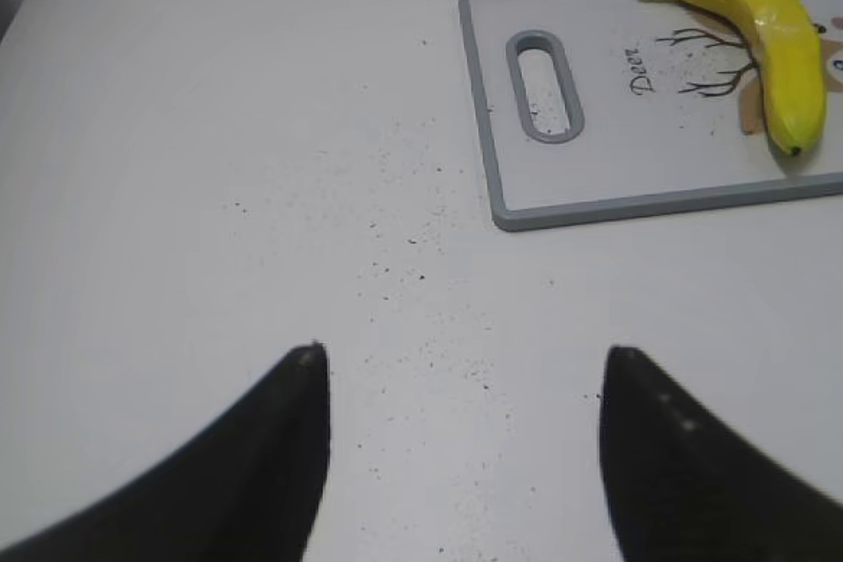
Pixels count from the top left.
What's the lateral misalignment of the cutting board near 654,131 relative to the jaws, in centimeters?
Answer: 12.2 cm to the right
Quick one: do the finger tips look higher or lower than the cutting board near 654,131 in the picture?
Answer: lower
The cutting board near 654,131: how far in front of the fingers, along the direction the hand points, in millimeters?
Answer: 330 mm
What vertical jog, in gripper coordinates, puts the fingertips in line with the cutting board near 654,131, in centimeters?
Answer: 3.5 cm down
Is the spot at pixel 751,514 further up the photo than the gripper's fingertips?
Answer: no
